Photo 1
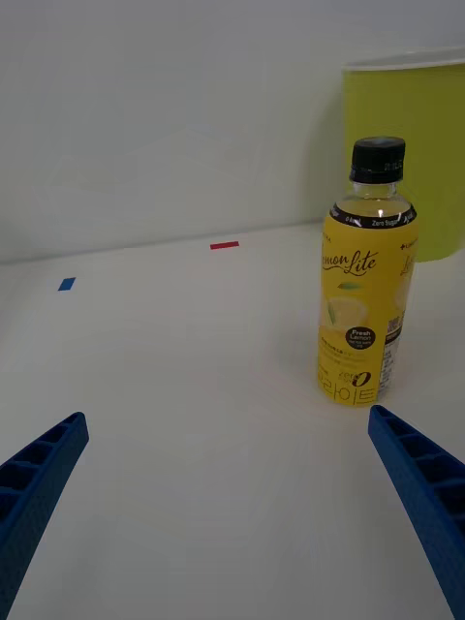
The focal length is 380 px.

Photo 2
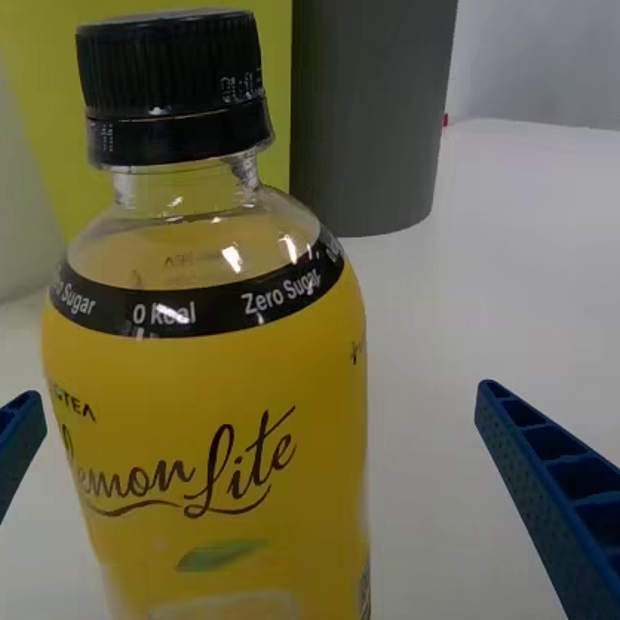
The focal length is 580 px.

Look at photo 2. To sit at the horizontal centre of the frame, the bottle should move right.
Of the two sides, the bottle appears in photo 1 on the right.
